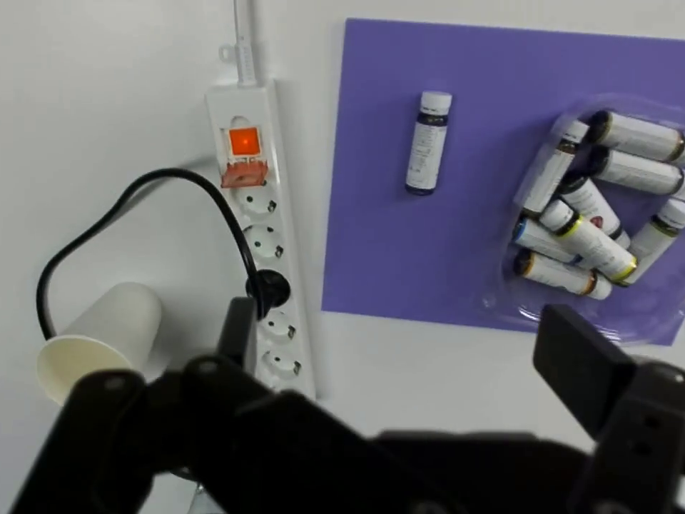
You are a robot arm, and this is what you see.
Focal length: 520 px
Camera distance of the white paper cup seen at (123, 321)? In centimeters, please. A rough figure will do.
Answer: 45 cm
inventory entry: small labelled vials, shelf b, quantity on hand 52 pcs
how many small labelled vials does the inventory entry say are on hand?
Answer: the entry says there are 52 pcs on hand.
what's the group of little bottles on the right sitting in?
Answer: a clear plastic tray
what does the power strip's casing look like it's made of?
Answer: it looks like it's made of hard plastic.
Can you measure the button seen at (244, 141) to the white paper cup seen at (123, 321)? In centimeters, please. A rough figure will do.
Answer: 19 cm
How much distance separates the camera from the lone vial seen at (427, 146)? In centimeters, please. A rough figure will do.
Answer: 41 cm
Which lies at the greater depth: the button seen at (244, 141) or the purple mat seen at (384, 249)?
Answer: the purple mat
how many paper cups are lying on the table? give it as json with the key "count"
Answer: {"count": 1}
